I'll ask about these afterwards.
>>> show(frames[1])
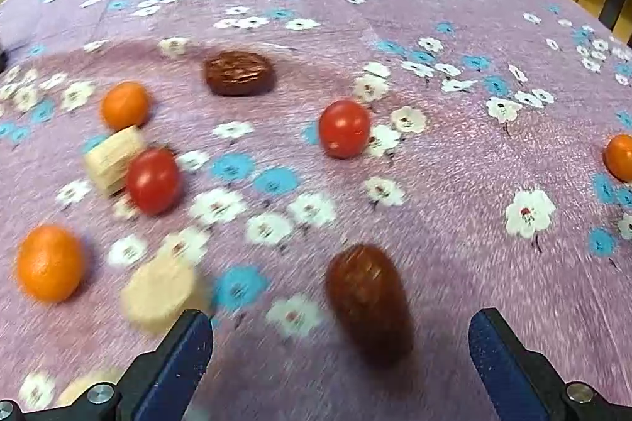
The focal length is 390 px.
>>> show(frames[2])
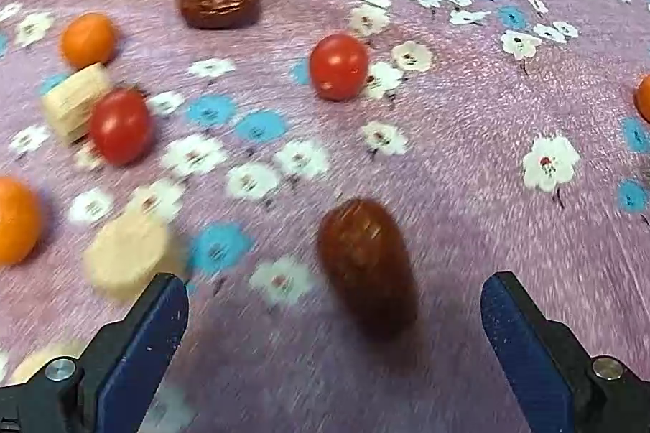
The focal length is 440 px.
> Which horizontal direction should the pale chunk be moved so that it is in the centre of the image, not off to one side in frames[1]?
right
